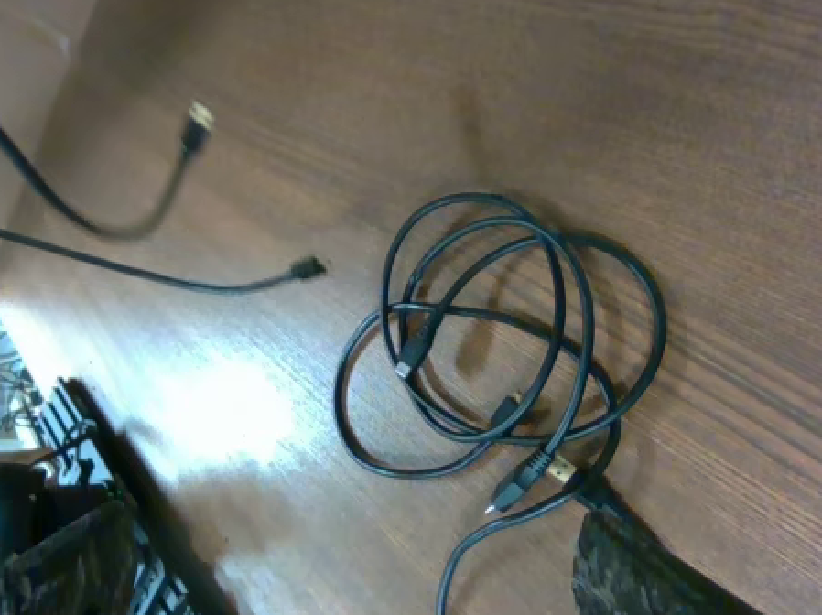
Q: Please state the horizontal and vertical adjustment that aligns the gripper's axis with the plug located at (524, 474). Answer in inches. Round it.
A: right: 3 and down: 5
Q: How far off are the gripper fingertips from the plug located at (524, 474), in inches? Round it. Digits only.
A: 10
